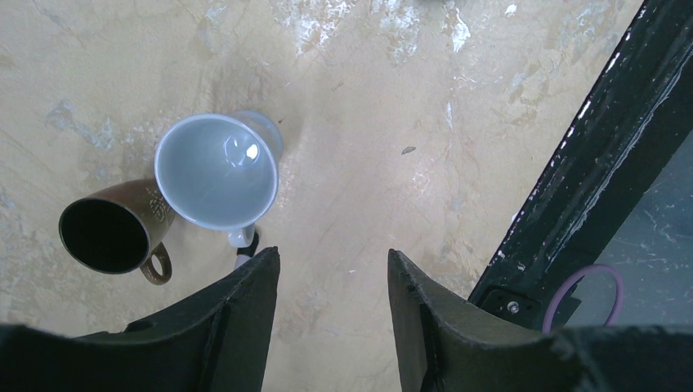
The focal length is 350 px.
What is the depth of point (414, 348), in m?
0.09
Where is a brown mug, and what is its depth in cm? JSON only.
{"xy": [114, 224], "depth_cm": 31.3}
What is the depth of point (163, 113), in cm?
32.1
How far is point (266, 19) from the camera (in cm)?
29.7
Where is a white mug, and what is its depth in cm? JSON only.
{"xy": [220, 150], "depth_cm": 31.0}
